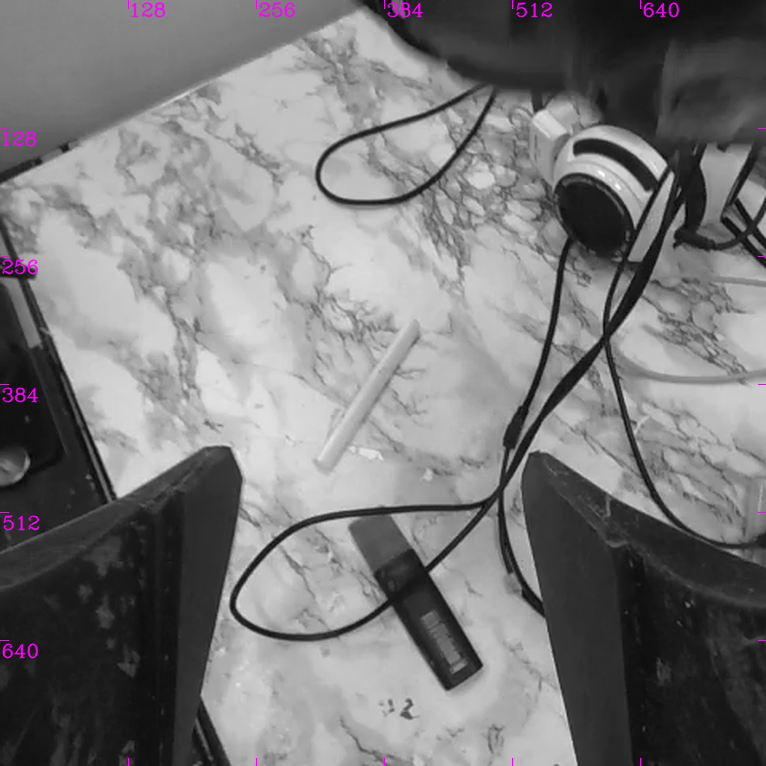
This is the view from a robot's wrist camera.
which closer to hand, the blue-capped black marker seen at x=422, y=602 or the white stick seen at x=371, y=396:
blue-capped black marker
